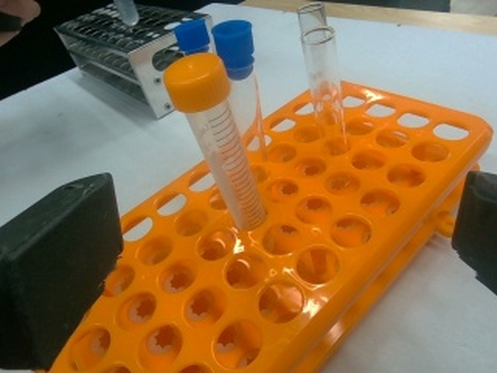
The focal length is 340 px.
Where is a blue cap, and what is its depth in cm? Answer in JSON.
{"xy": [232, 33], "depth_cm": 13.0}
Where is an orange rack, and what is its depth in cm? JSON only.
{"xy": [227, 299], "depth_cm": 14.2}
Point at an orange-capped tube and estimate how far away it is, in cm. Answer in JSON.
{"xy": [198, 83], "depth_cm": 10.7}
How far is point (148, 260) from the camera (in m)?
0.172
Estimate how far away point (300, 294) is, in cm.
13.7
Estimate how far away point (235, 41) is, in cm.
13.1
